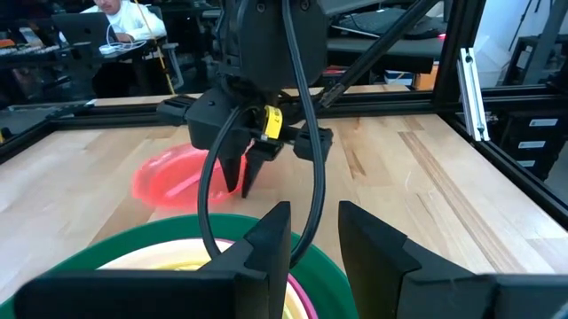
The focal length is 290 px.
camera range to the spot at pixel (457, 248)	10 inches
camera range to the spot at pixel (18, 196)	14 inches
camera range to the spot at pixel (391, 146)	17 inches
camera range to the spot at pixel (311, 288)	8 inches
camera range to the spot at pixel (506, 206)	12 inches
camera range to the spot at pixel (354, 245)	3 inches
